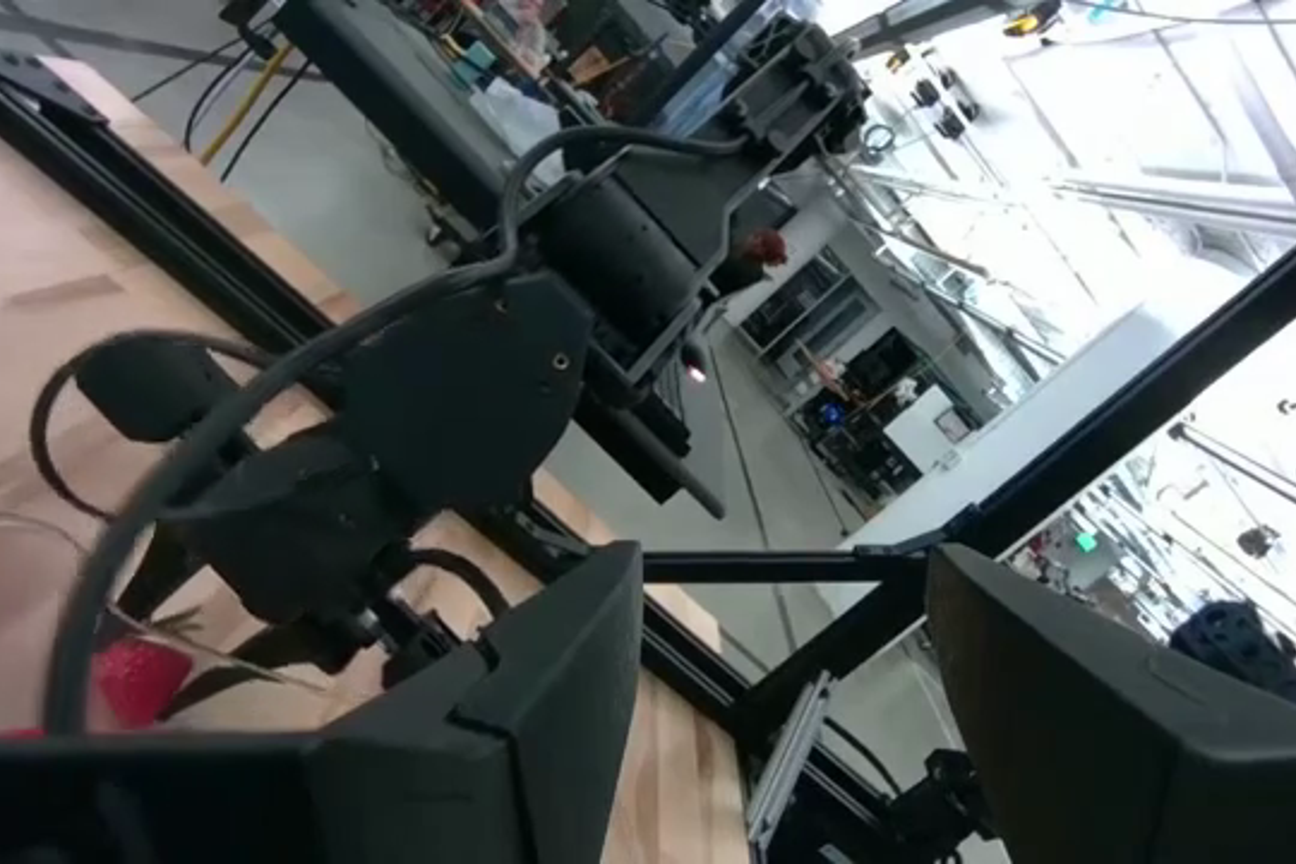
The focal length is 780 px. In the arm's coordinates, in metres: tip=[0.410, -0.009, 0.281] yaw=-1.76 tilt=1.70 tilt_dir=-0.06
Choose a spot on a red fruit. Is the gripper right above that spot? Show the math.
Red fruit: pixel (142, 670)
Spot straight below the gripper: below the image
Error right in the image ~ -0.087 m
Error up in the image ~ 0.175 m
Image right, in the arm's axes = (cos(yaw), sin(yaw)) = (cos(-1.76), sin(-1.76)) = (-0.188, -0.982)
Image up, in the arm's axes = (-sin(yaw), cos(yaw)) = (0.982, -0.188)
Move = error right * image right + error up * image up = -0.087 * (-0.188, -0.982) + 0.175 * (0.982, -0.188) = (0.188, 0.053) m
Target = tip + move = (0.410, -0.009) + (0.188, 0.053) = (0.598, 0.044) m
Distance to move = sqrt(0.188**2 + 0.053**2) = 0.195 m
Lined up (within 0.02 m)? 0.195 >= 0.02, so no
